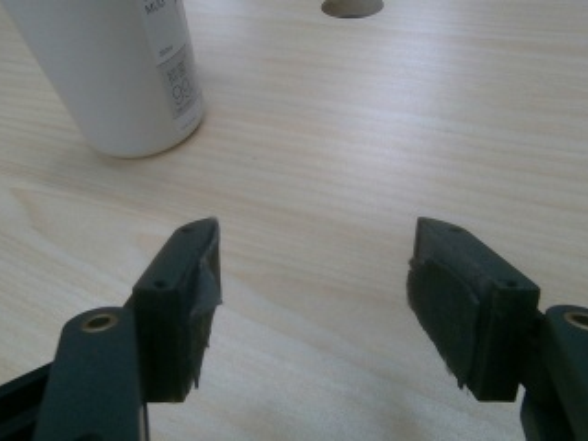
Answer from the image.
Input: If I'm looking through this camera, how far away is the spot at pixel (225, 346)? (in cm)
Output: 13.9 cm
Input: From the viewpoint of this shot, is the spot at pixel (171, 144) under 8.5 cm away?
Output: Nope
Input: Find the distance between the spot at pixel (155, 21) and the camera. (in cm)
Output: 16.7 cm
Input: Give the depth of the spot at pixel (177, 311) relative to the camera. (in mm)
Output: 68 mm
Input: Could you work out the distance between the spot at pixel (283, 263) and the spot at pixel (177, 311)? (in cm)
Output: 9.4 cm
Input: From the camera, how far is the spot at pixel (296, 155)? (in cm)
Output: 20.2 cm
